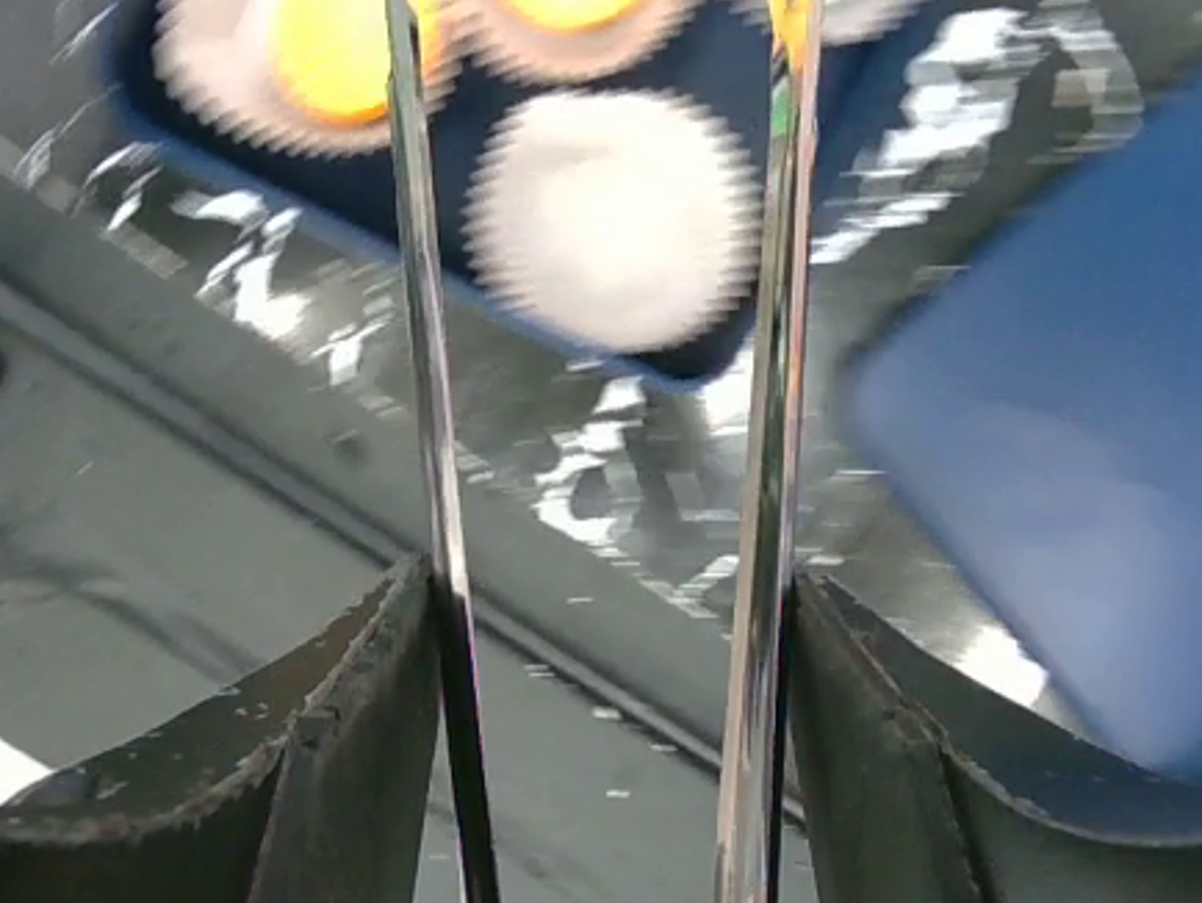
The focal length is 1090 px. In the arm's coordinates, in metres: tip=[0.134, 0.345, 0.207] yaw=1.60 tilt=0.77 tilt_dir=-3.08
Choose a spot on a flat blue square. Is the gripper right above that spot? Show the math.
Flat blue square: pixel (1172, 386)
Going straight down, the gripper lands at: (639, 450)
Error right in the picture ≈ 0.169 m
Error up in the picture ≈ 0.020 m
Picture right, in the arm's axes = (cos(yaw), sin(yaw)) = (cos(1.60), sin(1.60)) = (-0.029, 1.000)
Picture up, in the arm's axes = (-sin(yaw), cos(yaw)) = (-1.000, -0.029)
Move = error right × picture right + error up × picture up = 0.169 × (-0.029, 1.000) + 0.020 × (-1.000, -0.029) = (-0.025, 0.168) m
Goal = tip + move = (0.134, 0.345) + (-0.025, 0.168) = (0.109, 0.513) m
Length of the move = √((-0.025)² + 0.168²) = 0.170 m
Lined up (within 0.02 m)? 0.170 ≥ 0.02, so no
